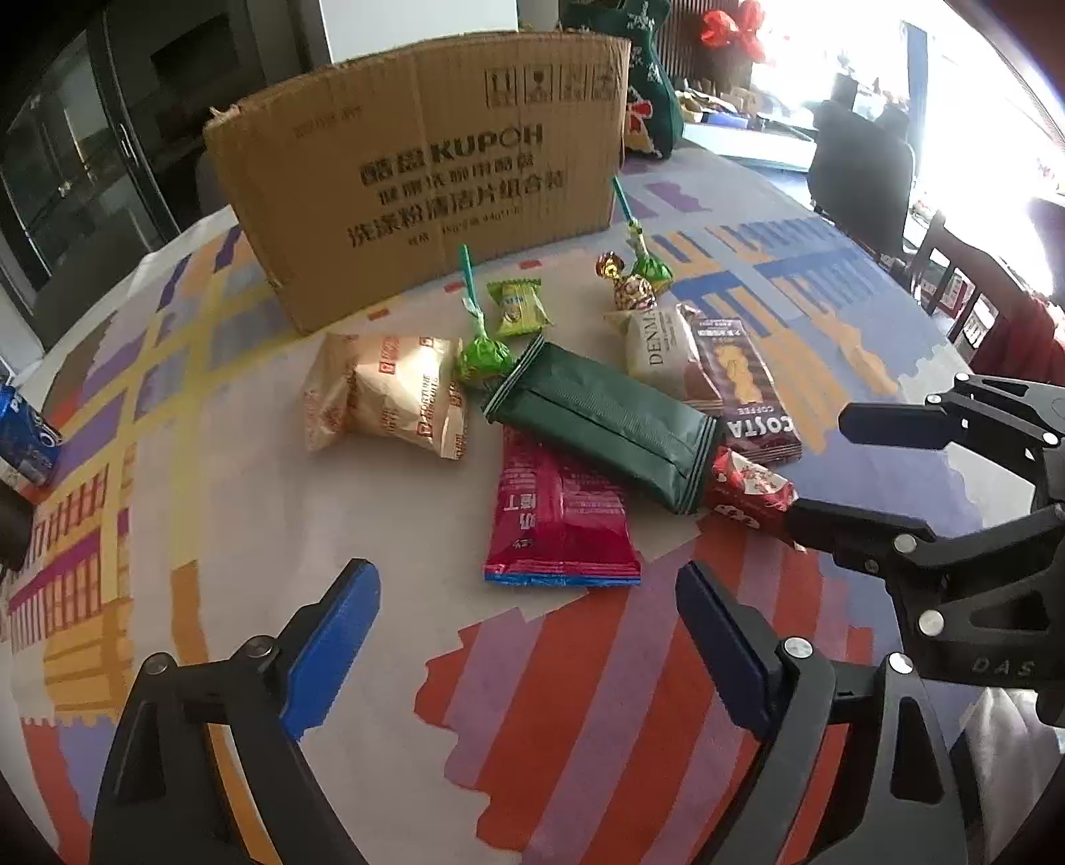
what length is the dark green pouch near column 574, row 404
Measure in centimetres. 8.5 centimetres or so.
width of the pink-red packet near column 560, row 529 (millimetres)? I'd estimate 48 millimetres.
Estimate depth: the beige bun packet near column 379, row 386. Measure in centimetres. I'd estimate 15.2 centimetres.
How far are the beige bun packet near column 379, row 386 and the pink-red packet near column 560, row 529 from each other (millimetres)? It's about 89 millimetres.
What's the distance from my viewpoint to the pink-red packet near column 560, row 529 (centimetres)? 14.1 centimetres.
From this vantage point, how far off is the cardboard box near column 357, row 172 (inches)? Somewhere near 6.0 inches.
